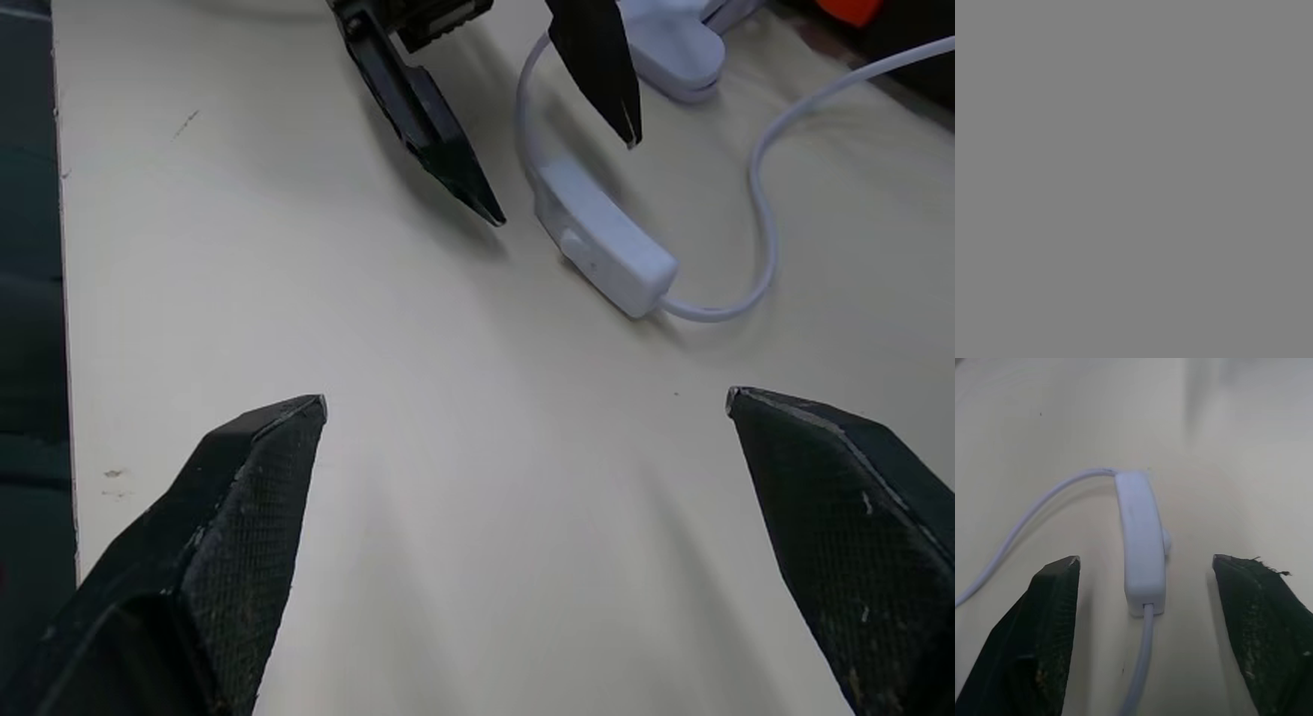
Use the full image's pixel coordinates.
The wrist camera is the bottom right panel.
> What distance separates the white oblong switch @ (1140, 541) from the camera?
10.4 cm
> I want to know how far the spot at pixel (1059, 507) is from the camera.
16.5 cm
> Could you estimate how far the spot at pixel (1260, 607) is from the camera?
7.2 cm
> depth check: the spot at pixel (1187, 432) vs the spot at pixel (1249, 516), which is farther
The spot at pixel (1187, 432)
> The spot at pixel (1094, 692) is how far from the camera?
10.6 cm
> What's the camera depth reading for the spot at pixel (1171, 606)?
11.7 cm
